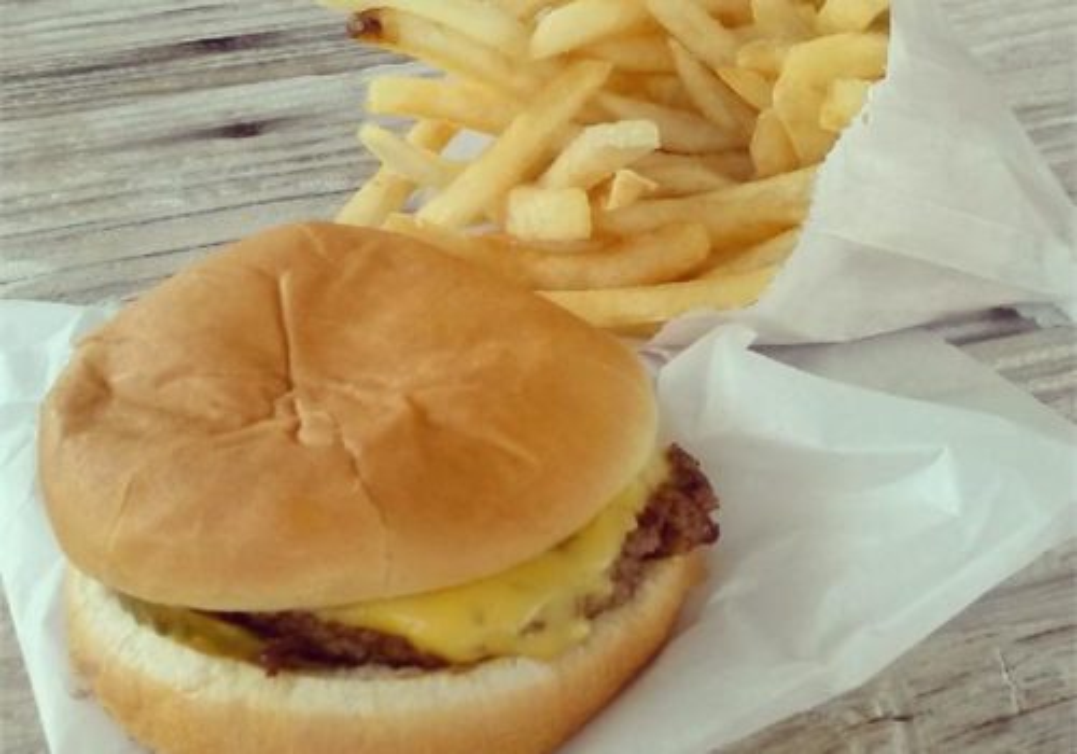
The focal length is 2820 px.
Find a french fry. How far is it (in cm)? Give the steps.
Pixel: (571, 268)
Edge pixels: (386, 225), (705, 259)
Size in the image = sqrt((705 - 386)^2 + (259 - 225)^2) = 321 px
True size ≈ 6.4 cm
Distance = focal length * true size / size in the image = 2820 * 6.4 / 321 = 56.2 cm
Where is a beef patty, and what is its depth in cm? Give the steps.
Pixel: (358, 645)
Edge pixels: (259, 662), (716, 507)
Size in the image = sqrt((716 - 259)^2 + (662 - 507)^2) = 483 px
True size ≈ 8.1 cm
Distance = focal length * true size / size in the image = 2820 * 8.1 / 483 = 47.3 cm
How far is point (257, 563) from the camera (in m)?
0.445
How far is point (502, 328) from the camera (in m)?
0.491
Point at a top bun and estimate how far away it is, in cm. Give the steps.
Pixel: (332, 427)
Edge pixels: (39, 453), (651, 397)
Size in the image = sqrt((651 - 39)^2 + (453 - 397)^2) = 615 px
True size ≈ 10.2 cm
Distance = focal length * true size / size in the image = 2820 * 10.2 / 615 = 46.8 cm
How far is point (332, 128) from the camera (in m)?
0.682
